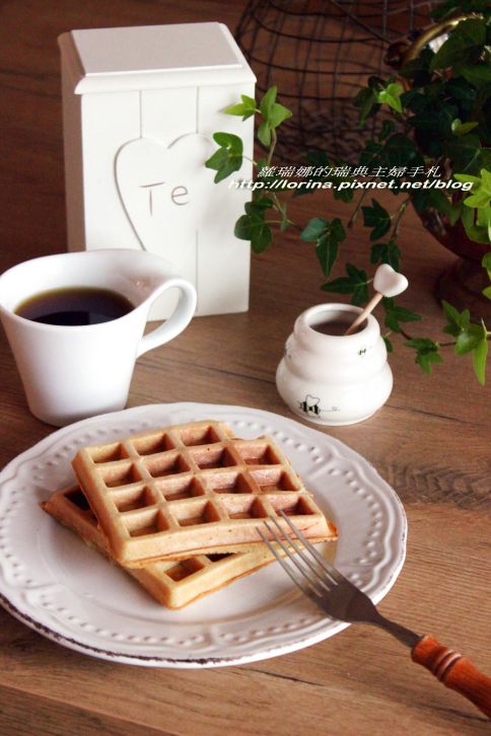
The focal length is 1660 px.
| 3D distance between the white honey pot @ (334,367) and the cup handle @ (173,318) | 101 millimeters |
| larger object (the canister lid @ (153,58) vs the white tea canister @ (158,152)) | The white tea canister |
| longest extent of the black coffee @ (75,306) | 67 millimeters |
